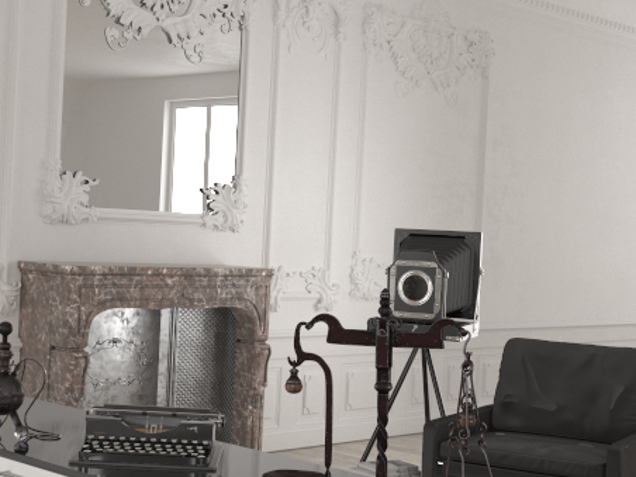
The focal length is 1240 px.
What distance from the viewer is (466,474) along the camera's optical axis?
5901 millimetres

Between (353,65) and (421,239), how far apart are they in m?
2.04

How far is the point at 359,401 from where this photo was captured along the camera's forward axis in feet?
29.1

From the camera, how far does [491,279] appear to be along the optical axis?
9.98 metres

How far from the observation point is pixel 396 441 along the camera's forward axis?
29.4ft

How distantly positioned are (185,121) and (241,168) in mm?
529

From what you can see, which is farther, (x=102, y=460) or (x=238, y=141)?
(x=238, y=141)

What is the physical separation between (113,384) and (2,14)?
227 cm

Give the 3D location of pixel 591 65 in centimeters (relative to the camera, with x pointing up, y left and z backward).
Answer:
(151, -239, -1092)

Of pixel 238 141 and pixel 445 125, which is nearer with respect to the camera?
pixel 238 141

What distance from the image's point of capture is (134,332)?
7537 millimetres

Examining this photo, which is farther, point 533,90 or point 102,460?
point 533,90

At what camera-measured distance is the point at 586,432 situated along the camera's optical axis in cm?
633

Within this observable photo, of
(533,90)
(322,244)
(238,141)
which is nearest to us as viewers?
(238,141)

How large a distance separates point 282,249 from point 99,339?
150 cm

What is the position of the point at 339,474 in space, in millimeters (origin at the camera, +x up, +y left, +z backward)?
(-580, -53, -3050)

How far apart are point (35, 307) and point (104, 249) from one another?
2.18 feet

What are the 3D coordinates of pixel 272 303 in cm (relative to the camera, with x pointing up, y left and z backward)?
(-42, 30, -815)

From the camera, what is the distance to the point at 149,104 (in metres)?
7.42

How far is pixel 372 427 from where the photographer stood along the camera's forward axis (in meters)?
8.96

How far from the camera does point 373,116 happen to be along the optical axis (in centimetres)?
888

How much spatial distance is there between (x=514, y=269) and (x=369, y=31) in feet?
8.36

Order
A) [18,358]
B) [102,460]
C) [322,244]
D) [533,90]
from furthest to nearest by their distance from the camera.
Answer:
[533,90] → [322,244] → [18,358] → [102,460]
